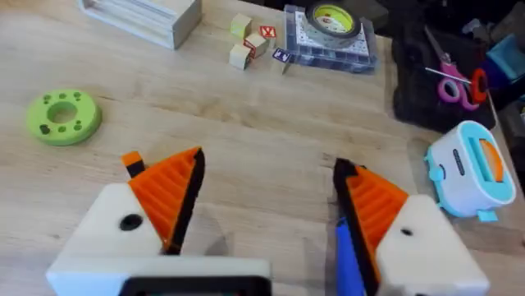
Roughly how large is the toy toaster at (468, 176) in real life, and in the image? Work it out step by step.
Physical size ≈ 13.9 cm
Opposite edges: (449, 132), (488, 220)
Apparent size = √((488 − 449)² + (220 − 132)²) = 96 px
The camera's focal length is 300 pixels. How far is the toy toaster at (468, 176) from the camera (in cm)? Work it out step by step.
Depth = focal length × physical size / apparent size = 300 × 13.9 / 96 = 43.4 cm
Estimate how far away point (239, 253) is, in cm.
39.6
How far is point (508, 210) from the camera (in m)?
0.517
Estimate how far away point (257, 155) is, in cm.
47.2
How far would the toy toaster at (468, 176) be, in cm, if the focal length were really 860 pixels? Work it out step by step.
Depth = focal length × physical size / apparent size = 860 × 13.9 / 96 = 124.5 cm
